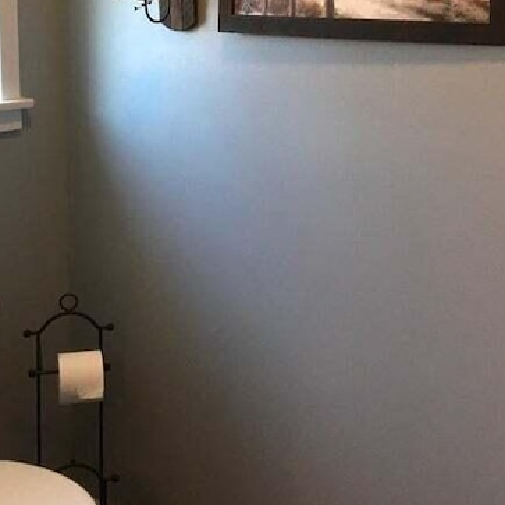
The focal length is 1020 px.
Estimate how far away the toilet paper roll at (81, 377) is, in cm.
239.1
